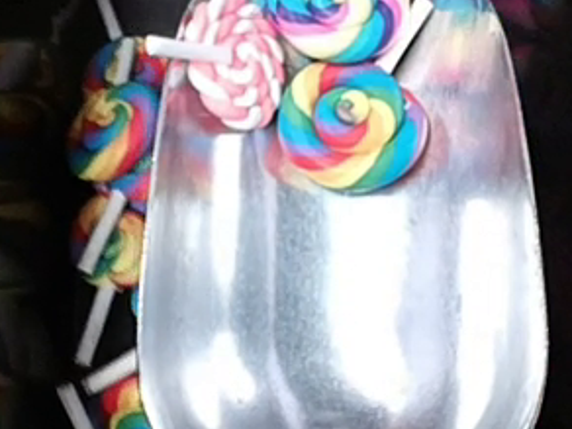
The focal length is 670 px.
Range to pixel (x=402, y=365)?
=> Approximately 10.0 centimetres.
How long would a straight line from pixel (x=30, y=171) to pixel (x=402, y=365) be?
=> Looks like 7.9 centimetres.
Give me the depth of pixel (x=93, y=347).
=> That's 13.6 centimetres.
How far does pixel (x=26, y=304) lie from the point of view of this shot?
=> 11.8 centimetres.
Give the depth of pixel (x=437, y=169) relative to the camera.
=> 11.3 centimetres or so.
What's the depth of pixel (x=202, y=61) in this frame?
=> Depth: 11.6 centimetres.
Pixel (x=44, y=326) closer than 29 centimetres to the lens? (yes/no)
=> Yes
